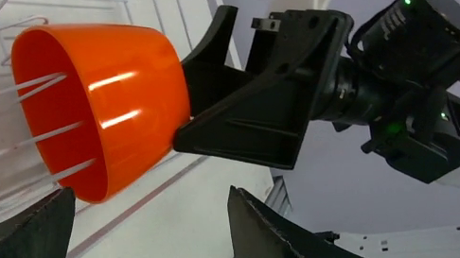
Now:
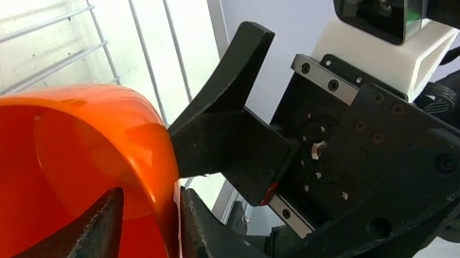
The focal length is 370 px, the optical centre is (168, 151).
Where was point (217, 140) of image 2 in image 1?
[211, 89]
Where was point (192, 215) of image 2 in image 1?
on the gripper
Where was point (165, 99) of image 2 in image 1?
hidden
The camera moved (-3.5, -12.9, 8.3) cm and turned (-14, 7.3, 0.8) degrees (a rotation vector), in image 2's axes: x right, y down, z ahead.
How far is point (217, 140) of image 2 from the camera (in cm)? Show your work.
Match in image 1: (211, 89)
Lens distortion: small
With the camera's turn undone = (211, 89) rotated by (14, -7.3, -0.8) degrees = (163, -10)
Parallax in y = -10 − 140 = -150 px
Pixels from centre = -10 − 151 = -161 px
Depth = (focal length × move down − pixels from centre × move ahead) ÷ parallax = (370 × (-12.9) − (-161) × 8.3) ÷ (-150) = (-4773 − (-1336.3)) ÷ (-150) = -3436.7 ÷ (-150) = 22.9 cm
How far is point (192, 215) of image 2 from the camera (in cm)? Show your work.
Match in image 1: it moves with the camera, so can't triangulate
Depth ≈ 11.2 cm
